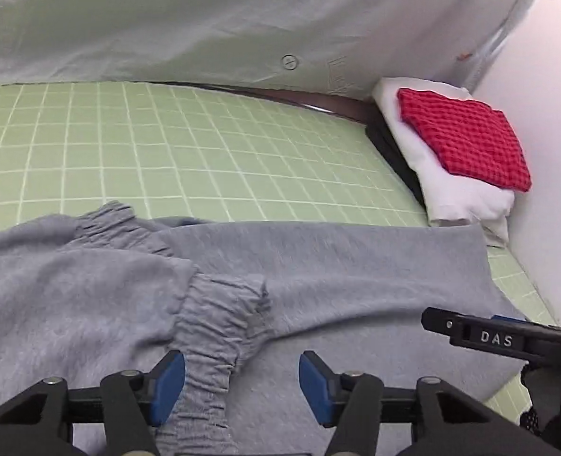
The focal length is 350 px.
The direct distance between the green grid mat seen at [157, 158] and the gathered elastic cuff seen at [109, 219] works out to 0.143 meters.
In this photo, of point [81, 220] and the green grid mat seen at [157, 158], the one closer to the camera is point [81, 220].
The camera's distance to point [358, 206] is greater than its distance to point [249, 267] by 0.171 meters.
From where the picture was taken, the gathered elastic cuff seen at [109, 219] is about 0.230 meters away.
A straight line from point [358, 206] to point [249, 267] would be 0.221 meters long.
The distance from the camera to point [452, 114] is 0.579 meters.
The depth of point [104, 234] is 0.221 meters.
